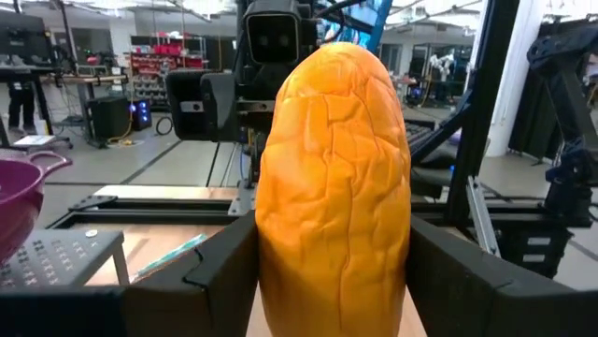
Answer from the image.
Q: Estimate the distance between the camera and the surface at (64, 93).
A: It's about 3.93 metres away.
Q: How far is the surface at (308, 298) from me, looking through this camera?
A: Estimated at 0.08 metres.
Q: Find the depth of the surface at (533, 152).
A: The depth is 3.77 metres.
